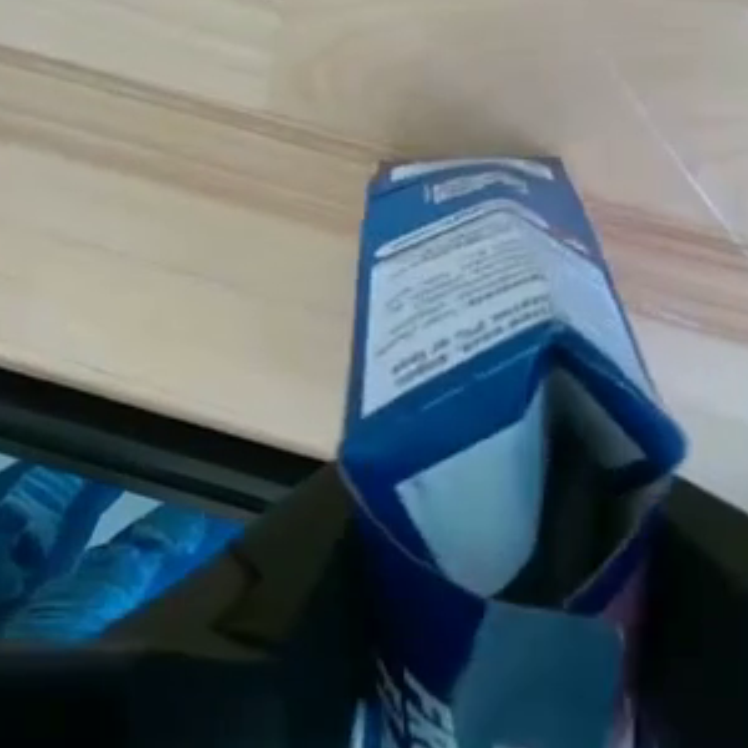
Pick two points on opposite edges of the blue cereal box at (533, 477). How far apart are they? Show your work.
Physical span ≈ 3.3 cm
Edges: (345, 477), (669, 477)
Span in pixels = 669 - 345 = 324 px
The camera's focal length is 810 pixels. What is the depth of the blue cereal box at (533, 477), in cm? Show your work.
Distance from the camera = focal length · physical span / span in pixels = 810 · 3.3 / 324 = 8.2 cm
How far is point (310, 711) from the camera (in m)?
0.07
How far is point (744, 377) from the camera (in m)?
0.20
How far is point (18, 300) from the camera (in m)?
0.23
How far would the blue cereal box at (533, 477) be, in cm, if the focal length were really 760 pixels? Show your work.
Distance from the camera = focal length · physical span / span in pixels = 760 · 3.3 / 324 = 7.7 cm
